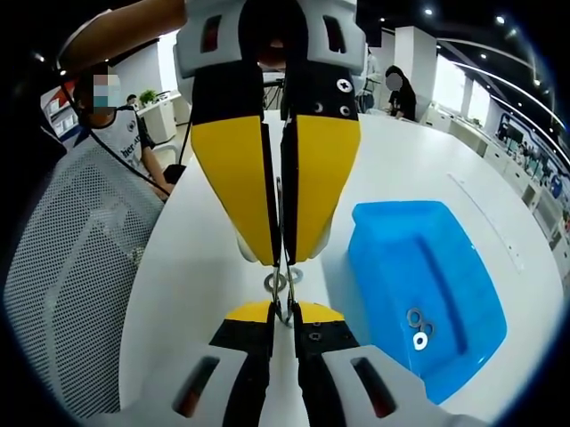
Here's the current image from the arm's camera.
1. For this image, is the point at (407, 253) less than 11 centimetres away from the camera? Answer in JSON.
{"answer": false}
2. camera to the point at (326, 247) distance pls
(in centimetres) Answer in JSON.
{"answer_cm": 18.3}
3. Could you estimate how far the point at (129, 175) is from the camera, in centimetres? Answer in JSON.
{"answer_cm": 18.3}
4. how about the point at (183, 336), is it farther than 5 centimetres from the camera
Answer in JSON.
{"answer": true}
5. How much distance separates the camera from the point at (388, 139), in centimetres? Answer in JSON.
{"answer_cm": 42.6}
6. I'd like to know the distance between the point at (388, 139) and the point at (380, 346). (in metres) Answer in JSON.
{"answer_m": 0.492}
